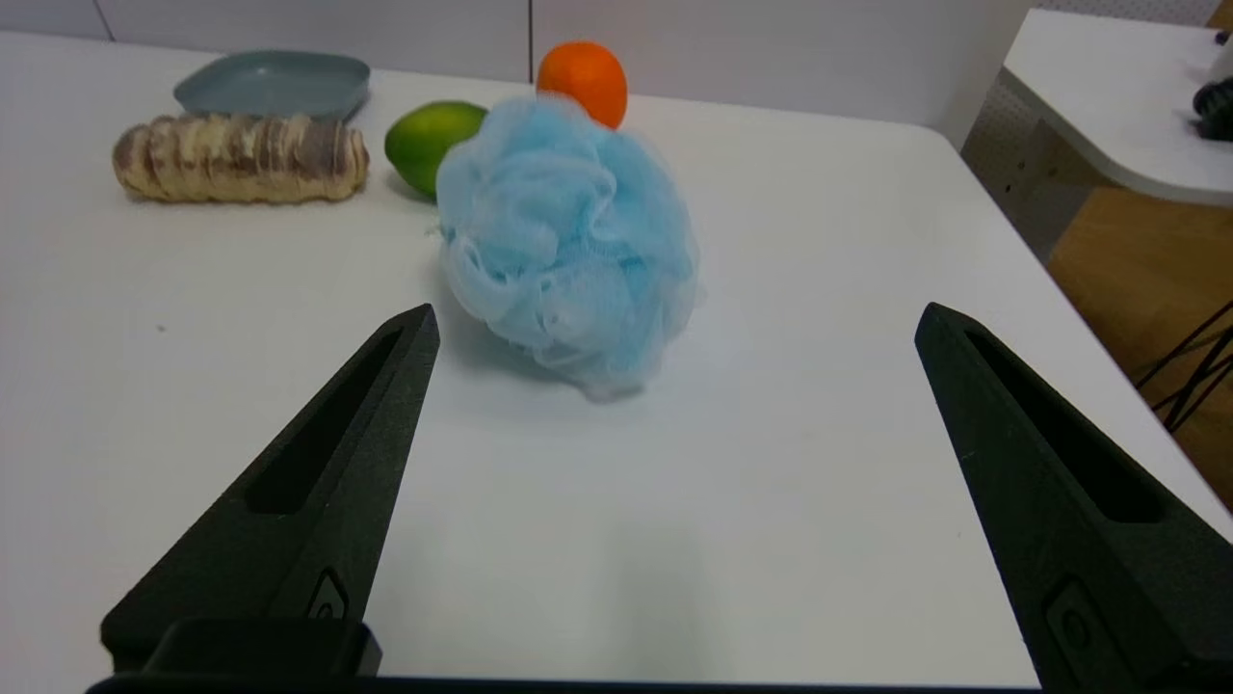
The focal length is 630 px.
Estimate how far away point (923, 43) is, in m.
0.564
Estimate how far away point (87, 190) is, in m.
0.414
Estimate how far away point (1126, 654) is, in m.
0.065
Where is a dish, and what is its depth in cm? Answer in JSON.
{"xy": [275, 85], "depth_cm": 54.0}
